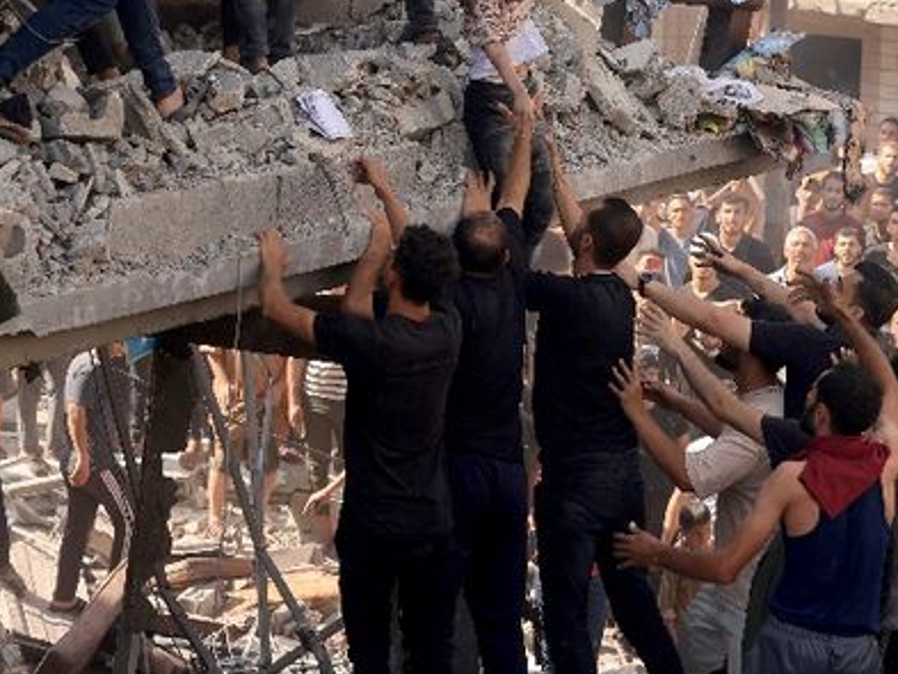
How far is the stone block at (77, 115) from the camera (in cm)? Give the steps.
Opposite edges: (39, 118), (126, 116)
Actual span ≈ 29.5 cm
Span in pixels = sqrt((126 - 39)^2 + (118 - 116)^2) = 87 px
Focal length ≈ 3090 px
Depth = focal length * actual span / span in pixels = 3090 * 29.5 / 87 = 1047.8 cm
